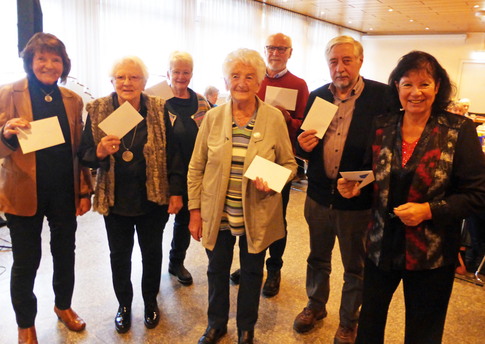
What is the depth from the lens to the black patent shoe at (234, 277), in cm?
270.9
